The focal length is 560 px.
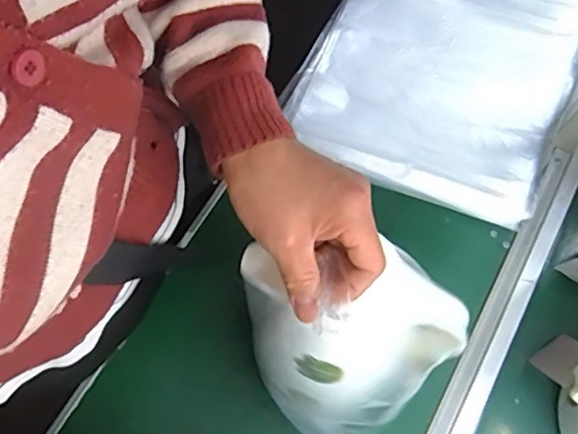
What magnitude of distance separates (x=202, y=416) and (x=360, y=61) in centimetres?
48.6

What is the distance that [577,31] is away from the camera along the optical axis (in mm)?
776

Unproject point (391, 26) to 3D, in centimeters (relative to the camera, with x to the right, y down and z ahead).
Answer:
(14.3, -26.6, 76.6)

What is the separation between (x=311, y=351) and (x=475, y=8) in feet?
1.93

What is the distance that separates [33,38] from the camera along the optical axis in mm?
239

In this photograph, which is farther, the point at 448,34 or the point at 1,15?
the point at 448,34

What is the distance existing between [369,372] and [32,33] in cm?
33.3

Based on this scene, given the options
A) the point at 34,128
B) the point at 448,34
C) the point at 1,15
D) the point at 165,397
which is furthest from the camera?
the point at 448,34

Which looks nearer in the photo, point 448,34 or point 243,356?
point 243,356

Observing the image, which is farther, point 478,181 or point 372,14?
point 372,14

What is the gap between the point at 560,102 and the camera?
740 millimetres

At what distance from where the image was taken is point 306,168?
346mm

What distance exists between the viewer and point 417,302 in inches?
16.79

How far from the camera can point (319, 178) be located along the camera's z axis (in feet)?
1.13

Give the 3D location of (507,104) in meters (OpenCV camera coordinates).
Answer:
(0.289, -0.150, 0.732)

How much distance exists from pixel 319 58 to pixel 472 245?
0.32 meters

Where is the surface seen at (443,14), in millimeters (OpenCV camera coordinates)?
(219, -287, 778)

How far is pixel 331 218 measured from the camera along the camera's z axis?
1.128 feet

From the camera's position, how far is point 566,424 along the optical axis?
582 millimetres

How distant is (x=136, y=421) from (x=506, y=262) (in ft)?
1.49

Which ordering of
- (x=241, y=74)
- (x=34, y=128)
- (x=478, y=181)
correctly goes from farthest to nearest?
(x=478, y=181)
(x=241, y=74)
(x=34, y=128)

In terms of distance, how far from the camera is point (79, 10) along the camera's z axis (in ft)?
0.80

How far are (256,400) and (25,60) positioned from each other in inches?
18.40
